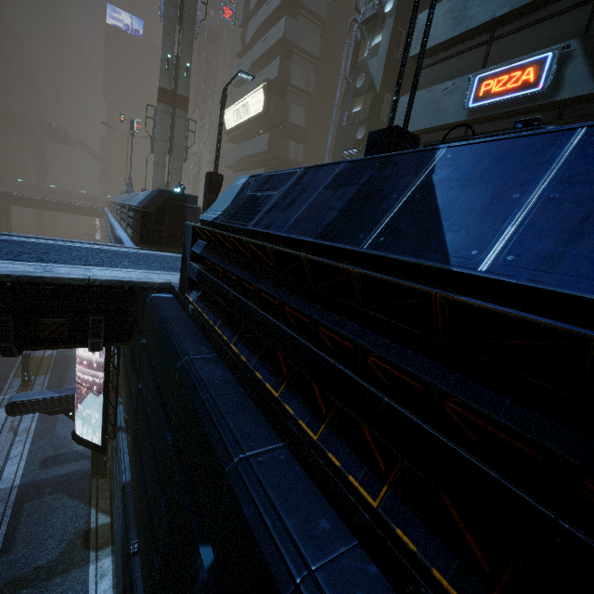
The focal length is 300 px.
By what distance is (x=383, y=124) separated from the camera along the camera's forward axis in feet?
53.0

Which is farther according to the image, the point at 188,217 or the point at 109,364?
the point at 188,217

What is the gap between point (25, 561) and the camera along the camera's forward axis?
36.1 ft

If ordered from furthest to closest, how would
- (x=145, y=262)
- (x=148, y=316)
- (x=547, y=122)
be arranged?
(x=547, y=122) → (x=145, y=262) → (x=148, y=316)

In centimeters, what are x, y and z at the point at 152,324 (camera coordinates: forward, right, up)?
(452, -220, -42)

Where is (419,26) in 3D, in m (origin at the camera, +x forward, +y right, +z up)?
(11.84, 4.86, 10.78)

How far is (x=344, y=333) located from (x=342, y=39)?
3593cm

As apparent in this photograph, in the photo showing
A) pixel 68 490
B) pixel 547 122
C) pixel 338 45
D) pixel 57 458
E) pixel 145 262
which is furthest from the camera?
pixel 338 45

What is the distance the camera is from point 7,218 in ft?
149

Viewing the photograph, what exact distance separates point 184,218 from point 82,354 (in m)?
22.6

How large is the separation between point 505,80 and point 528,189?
37.3 ft

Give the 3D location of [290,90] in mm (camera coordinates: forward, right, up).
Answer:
(26984, -548, 18763)

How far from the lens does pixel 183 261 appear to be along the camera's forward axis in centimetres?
482

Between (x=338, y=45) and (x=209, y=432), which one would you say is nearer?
(x=209, y=432)

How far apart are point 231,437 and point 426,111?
44.5ft

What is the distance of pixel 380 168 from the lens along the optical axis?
7.11 feet

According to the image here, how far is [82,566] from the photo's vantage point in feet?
36.5

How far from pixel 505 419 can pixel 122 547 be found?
10312 mm

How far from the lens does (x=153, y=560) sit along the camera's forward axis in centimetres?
391

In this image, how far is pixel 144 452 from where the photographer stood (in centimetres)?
486

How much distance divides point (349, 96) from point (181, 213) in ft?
42.7

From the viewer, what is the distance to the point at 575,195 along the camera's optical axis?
1.14 meters
